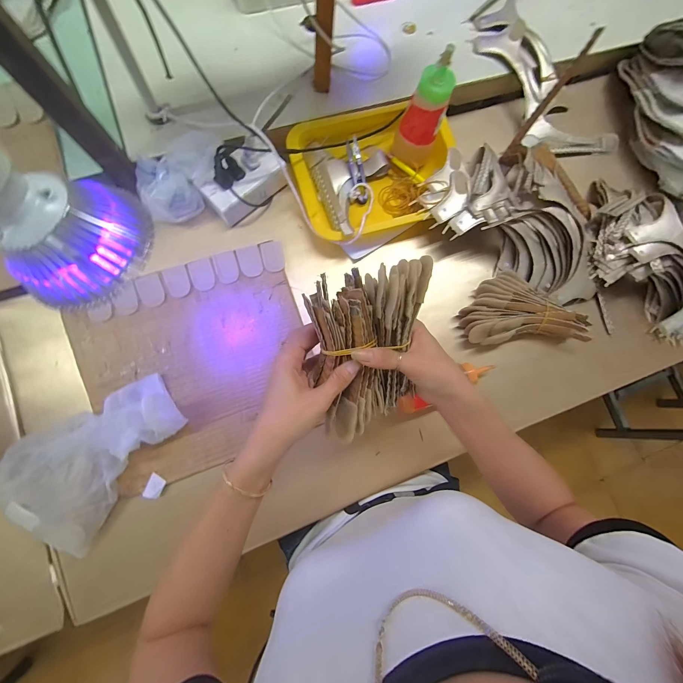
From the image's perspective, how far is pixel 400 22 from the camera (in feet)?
1.629

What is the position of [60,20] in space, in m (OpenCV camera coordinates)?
(-0.413, -0.471, 0.438)

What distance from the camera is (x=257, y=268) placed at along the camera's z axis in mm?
446

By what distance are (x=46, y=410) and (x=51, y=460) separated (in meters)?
0.091

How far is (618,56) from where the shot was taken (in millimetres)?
529

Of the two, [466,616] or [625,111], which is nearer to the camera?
[466,616]

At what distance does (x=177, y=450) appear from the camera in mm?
405

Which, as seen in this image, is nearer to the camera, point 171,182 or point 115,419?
point 115,419

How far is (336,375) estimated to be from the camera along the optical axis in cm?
28.3

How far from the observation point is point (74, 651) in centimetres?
96.3

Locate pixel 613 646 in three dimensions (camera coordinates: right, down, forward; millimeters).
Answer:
(142, 159, 156)

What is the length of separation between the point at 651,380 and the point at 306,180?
1.627 m

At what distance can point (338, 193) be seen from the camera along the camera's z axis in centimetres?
46.7

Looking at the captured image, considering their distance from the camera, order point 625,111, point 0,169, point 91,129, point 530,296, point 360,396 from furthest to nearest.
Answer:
point 625,111 → point 530,296 → point 91,129 → point 360,396 → point 0,169

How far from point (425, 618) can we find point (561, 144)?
0.688 metres

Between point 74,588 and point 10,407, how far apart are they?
252mm

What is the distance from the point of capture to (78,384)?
1.330 feet

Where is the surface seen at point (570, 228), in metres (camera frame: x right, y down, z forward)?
(0.326, -0.160, 0.425)

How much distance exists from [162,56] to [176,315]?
34.3 cm

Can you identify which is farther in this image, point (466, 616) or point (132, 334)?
point (132, 334)

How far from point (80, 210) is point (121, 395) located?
29.7 cm

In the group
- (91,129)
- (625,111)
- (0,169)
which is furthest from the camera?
(625,111)

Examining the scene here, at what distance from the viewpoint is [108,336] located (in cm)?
41.4
